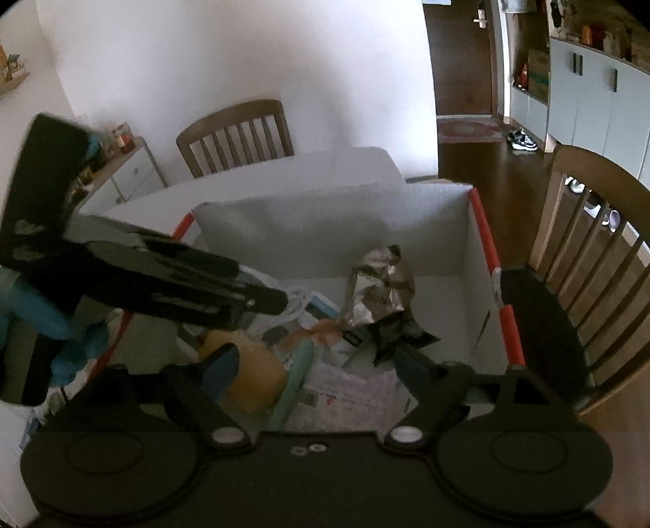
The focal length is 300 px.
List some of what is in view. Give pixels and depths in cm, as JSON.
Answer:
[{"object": "crumpled silver foil bag", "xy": [380, 291], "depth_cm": 23.4}]

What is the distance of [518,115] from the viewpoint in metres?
1.989

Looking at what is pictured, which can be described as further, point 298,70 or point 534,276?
point 298,70

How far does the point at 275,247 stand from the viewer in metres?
0.311

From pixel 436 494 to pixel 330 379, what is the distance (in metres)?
0.167

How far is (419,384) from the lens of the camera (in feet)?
0.330

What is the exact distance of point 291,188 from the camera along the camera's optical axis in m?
0.493

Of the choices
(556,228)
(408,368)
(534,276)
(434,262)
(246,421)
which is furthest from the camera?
(556,228)

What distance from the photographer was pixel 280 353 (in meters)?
0.257

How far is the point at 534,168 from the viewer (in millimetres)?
1676

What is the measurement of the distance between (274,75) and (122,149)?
78.0 cm

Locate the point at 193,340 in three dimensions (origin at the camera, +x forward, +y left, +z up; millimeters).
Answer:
(242, 108, -55)

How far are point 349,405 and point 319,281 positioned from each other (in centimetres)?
16.6

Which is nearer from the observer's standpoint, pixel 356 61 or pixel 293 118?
pixel 356 61

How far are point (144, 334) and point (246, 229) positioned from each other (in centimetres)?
14.4

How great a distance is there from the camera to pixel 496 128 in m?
2.142

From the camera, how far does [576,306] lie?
0.497 m

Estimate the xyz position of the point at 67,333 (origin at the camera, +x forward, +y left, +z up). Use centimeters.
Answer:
(11.7, 13.4, -3.0)
